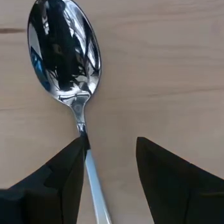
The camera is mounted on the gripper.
is the spoon located at column 63, row 54 more right than the gripper fingers

no

Measured only along the gripper's pointing direction, how far away from the fingertips is the spoon located at column 63, row 54?

approx. 1.4 cm

Up or down, and how much, to bring the fingers in line with the spoon located at column 63, row 54 in the wrist camera picture?

up 4.6 cm

